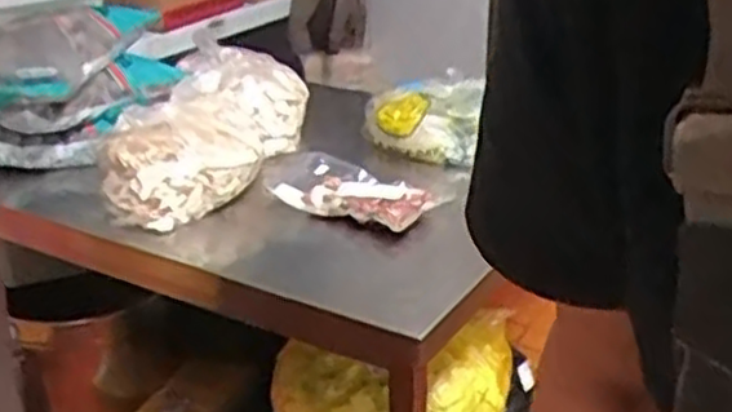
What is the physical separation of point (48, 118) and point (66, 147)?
0.06 metres

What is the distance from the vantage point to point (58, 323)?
156.9cm

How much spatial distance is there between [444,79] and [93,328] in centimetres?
82.2

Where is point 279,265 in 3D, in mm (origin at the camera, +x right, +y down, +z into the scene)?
(-125, 86, 1324)

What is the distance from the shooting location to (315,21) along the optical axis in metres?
2.83

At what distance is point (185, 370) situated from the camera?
1.74 metres

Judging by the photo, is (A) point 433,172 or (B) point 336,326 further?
(A) point 433,172

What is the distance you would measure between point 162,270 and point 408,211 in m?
0.38

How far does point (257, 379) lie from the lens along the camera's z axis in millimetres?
1860

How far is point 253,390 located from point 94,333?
33.2 cm

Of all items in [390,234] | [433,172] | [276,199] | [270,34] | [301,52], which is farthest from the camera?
[301,52]

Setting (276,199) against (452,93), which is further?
(452,93)

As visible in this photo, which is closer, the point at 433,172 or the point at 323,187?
the point at 323,187

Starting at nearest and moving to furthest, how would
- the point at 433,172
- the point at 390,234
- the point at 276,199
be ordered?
the point at 390,234 → the point at 276,199 → the point at 433,172

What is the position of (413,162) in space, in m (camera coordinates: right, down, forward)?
(0.088, -0.081, 1.689)

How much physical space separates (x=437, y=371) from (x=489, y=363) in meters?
0.17

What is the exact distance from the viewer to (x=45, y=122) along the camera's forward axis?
1562 mm

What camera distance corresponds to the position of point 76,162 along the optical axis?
1.61 metres

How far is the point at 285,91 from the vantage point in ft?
6.21

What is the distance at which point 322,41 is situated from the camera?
9.465 feet

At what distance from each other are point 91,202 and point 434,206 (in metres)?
0.59

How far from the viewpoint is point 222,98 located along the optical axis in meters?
1.71

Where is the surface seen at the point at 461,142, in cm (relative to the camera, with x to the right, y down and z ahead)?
(17.8, -11.8, 170.5)
